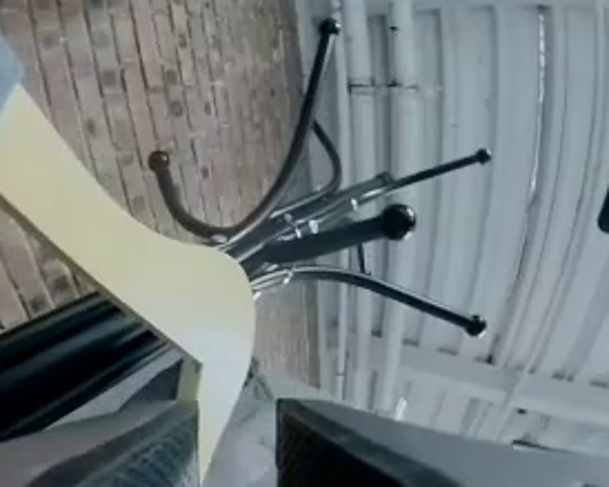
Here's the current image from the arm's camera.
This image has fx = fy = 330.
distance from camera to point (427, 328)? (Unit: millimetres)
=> ~1983 millimetres
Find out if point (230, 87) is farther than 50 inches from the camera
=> no
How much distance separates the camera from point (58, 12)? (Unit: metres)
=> ~0.441 metres
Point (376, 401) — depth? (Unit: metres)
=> ~1.972 metres
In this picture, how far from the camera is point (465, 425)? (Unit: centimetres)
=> ~217.2 centimetres
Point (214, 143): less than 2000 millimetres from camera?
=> yes
